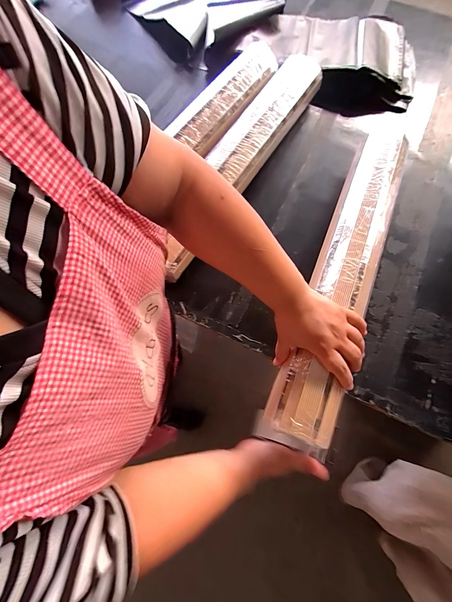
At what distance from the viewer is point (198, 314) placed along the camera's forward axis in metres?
0.495

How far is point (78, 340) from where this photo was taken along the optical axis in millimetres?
200

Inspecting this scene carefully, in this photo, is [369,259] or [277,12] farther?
[277,12]

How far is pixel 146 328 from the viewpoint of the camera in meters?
0.282

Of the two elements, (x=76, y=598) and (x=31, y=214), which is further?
(x=76, y=598)

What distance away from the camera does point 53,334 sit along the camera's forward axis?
186 mm

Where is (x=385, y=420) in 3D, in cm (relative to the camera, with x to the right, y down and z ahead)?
(68.8, 51.6, 115.2)

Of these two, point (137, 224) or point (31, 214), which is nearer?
point (31, 214)

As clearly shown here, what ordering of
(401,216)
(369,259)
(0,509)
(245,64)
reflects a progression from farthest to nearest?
(245,64)
(401,216)
(369,259)
(0,509)

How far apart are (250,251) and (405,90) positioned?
0.707 meters

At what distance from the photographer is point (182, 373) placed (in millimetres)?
1223

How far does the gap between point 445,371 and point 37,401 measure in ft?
1.941

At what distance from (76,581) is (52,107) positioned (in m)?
0.357

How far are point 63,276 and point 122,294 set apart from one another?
0.176 feet

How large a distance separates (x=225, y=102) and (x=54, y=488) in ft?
2.187

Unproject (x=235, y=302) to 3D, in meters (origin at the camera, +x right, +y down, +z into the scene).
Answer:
(0.018, 0.004, 0.504)

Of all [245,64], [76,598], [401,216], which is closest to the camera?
[76,598]

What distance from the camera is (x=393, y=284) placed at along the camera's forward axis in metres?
0.528

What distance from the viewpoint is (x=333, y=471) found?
1.181m

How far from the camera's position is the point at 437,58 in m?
0.752

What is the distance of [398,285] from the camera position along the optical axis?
0.528 metres

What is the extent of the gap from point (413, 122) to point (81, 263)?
2.757 feet

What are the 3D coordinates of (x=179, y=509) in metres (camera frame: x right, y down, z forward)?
(-0.059, 0.263, 0.336)
